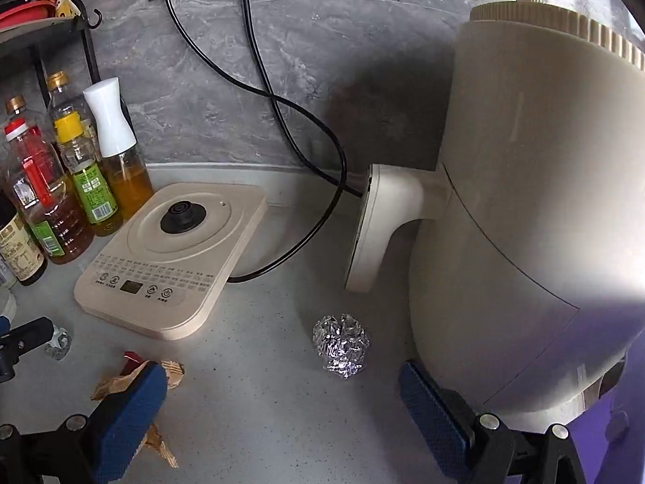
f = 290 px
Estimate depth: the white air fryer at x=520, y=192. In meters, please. 0.089 meters
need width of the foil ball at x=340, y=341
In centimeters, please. 3.6 centimeters
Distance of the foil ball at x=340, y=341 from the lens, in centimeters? 19.3 centimeters
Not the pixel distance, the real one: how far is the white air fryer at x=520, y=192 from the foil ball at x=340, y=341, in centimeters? 14.4 centimeters
